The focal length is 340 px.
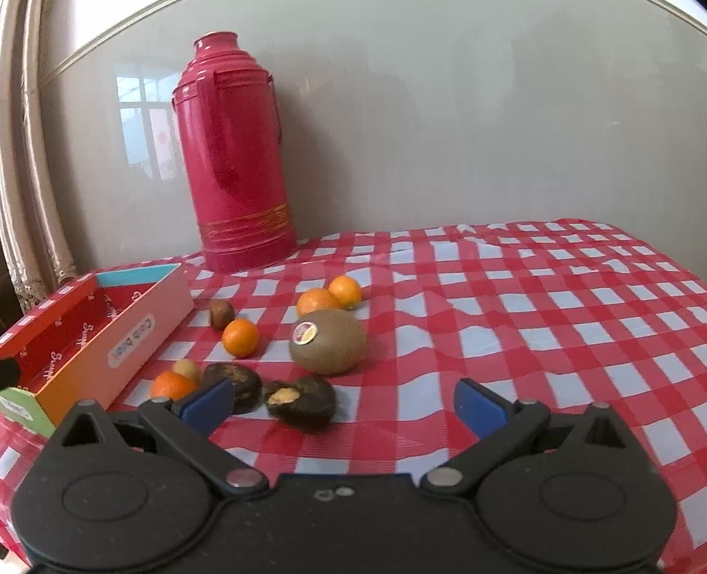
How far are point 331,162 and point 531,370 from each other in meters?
0.447

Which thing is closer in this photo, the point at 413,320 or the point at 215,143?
the point at 413,320

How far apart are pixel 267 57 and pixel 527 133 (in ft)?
1.484

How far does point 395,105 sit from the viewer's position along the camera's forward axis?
1.598 ft

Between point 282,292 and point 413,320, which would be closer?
point 413,320

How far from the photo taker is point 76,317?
1.076 feet

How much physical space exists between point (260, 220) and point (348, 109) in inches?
9.21

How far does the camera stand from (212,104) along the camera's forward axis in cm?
33.5

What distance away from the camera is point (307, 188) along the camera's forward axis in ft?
1.821

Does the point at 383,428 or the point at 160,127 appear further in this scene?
the point at 160,127

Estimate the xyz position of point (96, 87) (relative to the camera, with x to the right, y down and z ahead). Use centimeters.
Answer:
(-54.8, -44.1, 47.8)

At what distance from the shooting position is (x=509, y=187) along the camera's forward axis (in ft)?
1.705

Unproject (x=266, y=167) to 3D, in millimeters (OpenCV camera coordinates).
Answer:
(-118, -165, 435)

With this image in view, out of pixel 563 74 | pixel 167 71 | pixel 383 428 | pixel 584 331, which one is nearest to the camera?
pixel 383 428

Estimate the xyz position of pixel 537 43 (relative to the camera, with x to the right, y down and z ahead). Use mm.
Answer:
(316, -420, 405)

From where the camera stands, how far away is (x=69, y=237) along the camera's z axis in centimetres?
63.1

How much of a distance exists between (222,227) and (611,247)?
1.819 feet

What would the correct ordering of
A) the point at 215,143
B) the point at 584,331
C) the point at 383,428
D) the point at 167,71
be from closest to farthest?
the point at 383,428 < the point at 584,331 < the point at 215,143 < the point at 167,71

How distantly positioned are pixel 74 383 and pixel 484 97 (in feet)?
2.083

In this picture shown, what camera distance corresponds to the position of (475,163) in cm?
51.1

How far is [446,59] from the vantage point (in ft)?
1.456

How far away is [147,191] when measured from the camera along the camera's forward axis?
57.5 centimetres

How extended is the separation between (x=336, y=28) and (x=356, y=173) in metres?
0.258
